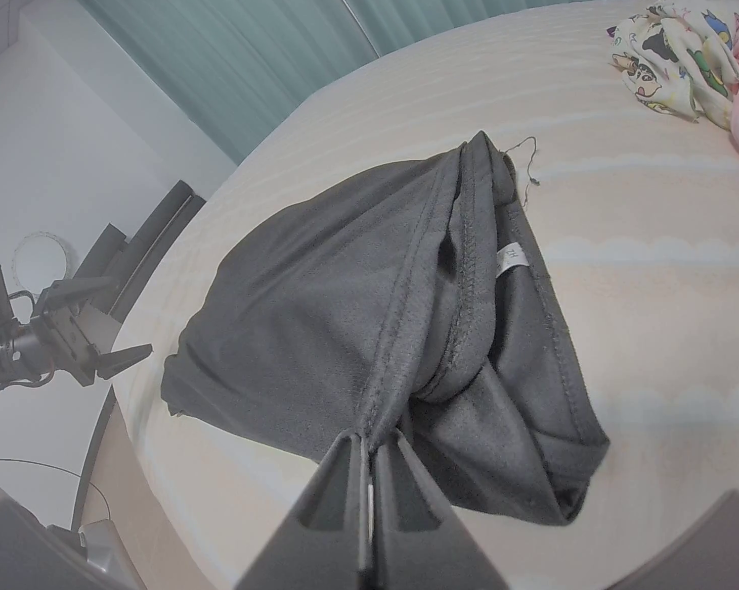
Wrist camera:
[request] depth from camera for the spot at (205, 291)
Roughly is fine. Spell it out.
[reply] three hundred twenty-eight millimetres
[request] The spot at (387, 206) or the spot at (228, 99): which one is nearer the camera?
[reply] the spot at (387, 206)
[request] the spot at (403, 84) or the spot at (159, 416) nearer to camera
[reply] the spot at (159, 416)
